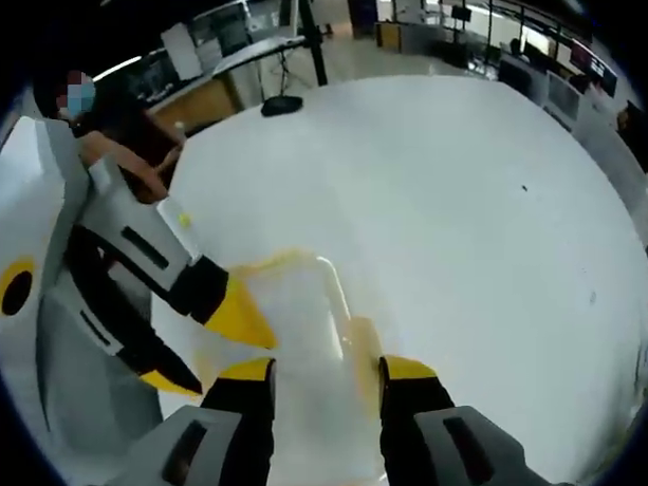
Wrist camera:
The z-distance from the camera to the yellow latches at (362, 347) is eighteen centimetres.
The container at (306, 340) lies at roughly nineteen centimetres from the camera.
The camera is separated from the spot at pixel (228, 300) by ten centimetres.
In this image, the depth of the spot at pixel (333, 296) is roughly twenty-one centimetres.
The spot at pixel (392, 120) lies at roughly thirty-six centimetres from the camera.
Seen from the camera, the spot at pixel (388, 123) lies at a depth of thirty-six centimetres.
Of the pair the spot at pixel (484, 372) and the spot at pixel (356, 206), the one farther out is the spot at pixel (356, 206).
